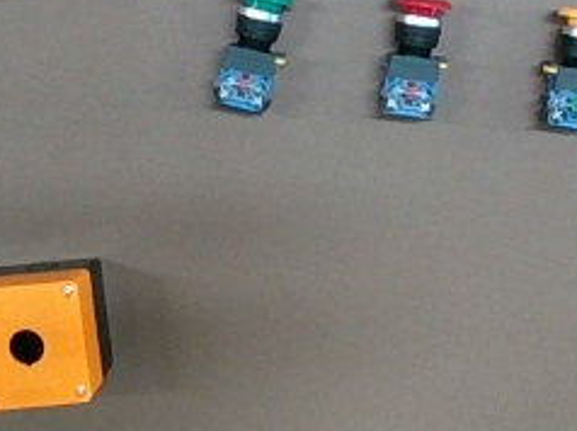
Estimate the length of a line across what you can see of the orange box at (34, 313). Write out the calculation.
True span ≈ 9.0 cm
Endpoints: (28, 264), (46, 405)
Span in pixels = √((46 - 28)² + (405 - 264)²) = 142 px
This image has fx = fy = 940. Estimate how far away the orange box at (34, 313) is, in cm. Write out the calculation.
Distance = focal length · true span / span in pixels = 940 · 9.0 / 142 = 59.6 cm
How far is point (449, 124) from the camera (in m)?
0.63
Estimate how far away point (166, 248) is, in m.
0.64
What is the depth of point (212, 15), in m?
0.62
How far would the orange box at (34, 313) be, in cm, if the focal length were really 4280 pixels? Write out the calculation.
Distance = focal length · true span / span in pixels = 4280 · 9.0 / 142 = 271.3 cm
